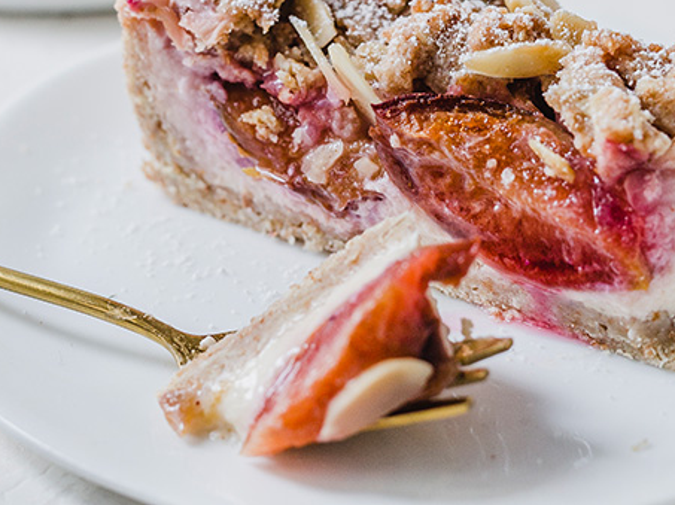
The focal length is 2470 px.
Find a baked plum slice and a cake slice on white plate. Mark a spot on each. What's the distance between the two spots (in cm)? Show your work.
Baked plum slice: at (513, 191), depth ~ 37.3 cm
Cake slice on white plate: at (443, 113), depth ~ 37.9 cm
Difference across the image ~ 1.5 cm
Depth difference = 37.9 - 37.3 = 0.6 cm
Straight-line distance = sqrt(difference across the image**2 + depth difference**2) = sqrt(1.5**2 + 0.6**2) = 1.6 cm
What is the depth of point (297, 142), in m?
0.39
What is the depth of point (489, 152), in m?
0.37
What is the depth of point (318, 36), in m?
0.39
